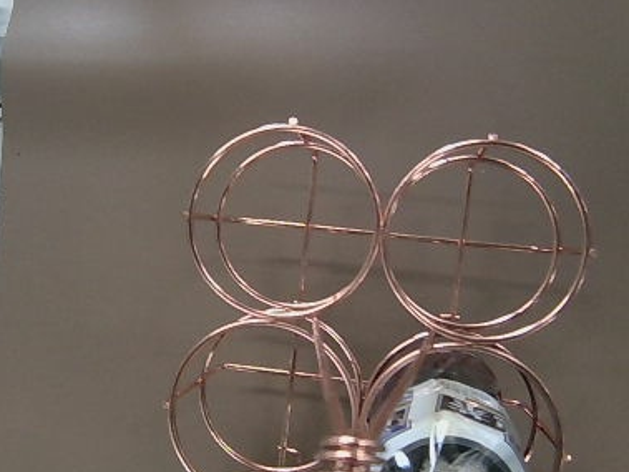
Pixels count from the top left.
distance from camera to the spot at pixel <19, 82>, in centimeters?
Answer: 51.2 cm
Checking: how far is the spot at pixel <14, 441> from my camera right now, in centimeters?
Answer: 48.4 cm
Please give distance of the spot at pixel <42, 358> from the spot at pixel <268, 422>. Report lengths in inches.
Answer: 6.0 in
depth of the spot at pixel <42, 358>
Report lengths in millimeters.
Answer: 490 mm
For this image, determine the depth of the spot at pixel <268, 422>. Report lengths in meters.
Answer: 0.475 m
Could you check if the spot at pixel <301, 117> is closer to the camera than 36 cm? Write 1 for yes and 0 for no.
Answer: 0
